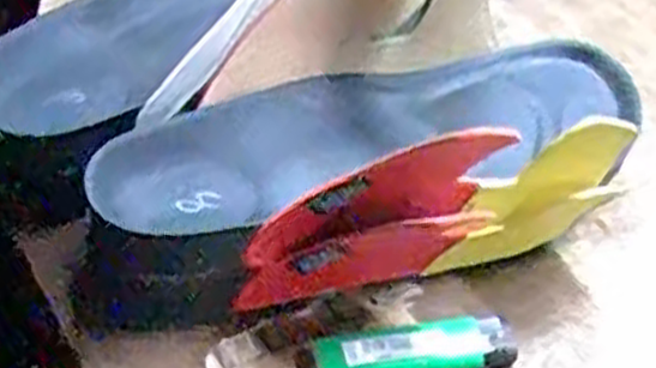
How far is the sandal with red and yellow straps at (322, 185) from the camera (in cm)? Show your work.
Opposite edges: (90, 246), (639, 111)
Actual size ≈ 24.2 cm
Apparent size = √((639 − 90)² + (246 − 111)²) = 565 px
Focal length ≈ 960 px
Depth = focal length × actual size ÷ apparent size = 960 × 24.2 ÷ 565 = 41.1 cm
